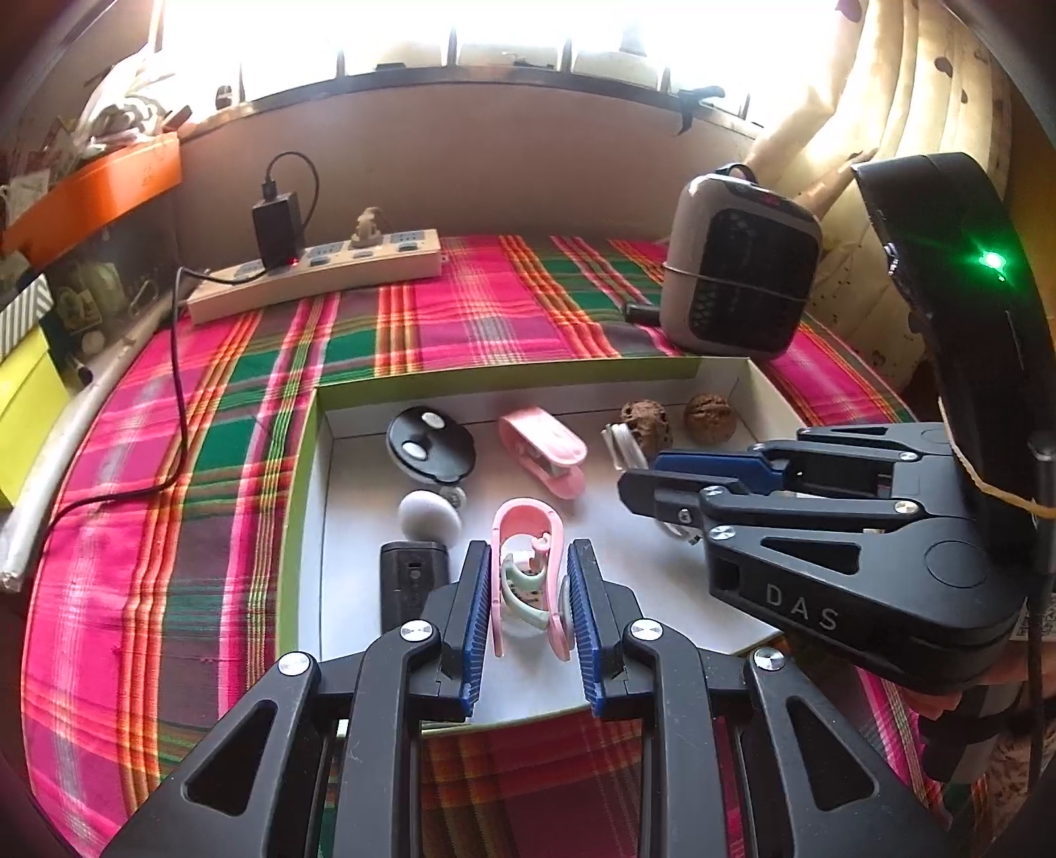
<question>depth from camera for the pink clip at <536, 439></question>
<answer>The pink clip at <536, 439> is at a depth of 0.168 m.</answer>
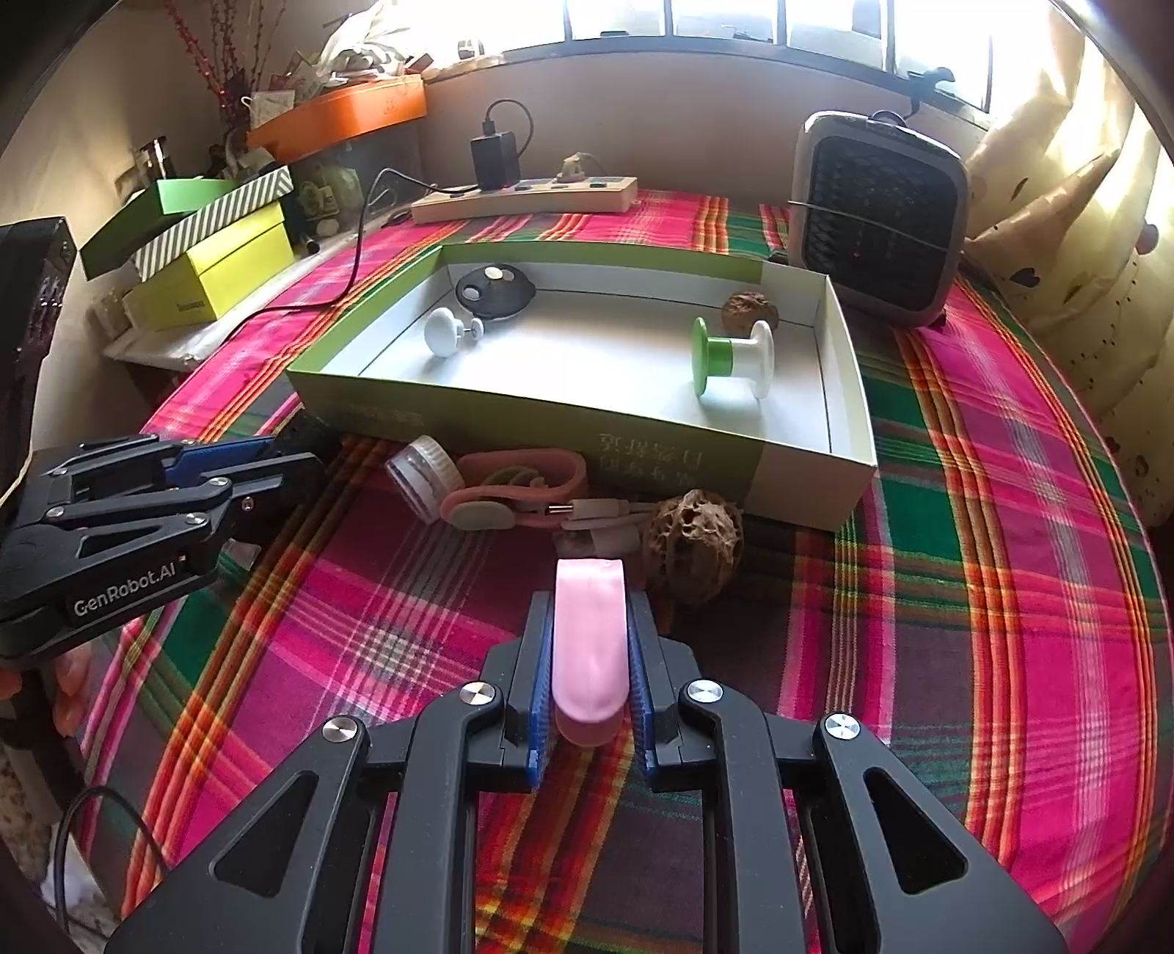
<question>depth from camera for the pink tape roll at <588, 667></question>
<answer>The pink tape roll at <588, 667> is at a depth of 0.097 m.</answer>
